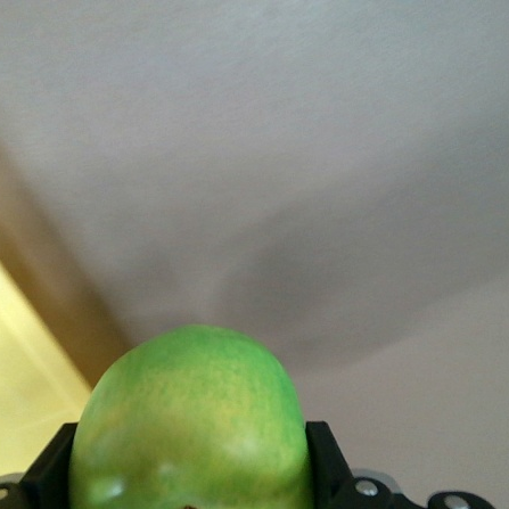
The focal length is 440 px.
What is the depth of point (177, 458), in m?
0.12
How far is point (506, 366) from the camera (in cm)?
24.2
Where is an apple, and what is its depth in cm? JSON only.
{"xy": [190, 454], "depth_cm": 11.6}
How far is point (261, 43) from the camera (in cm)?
18.1
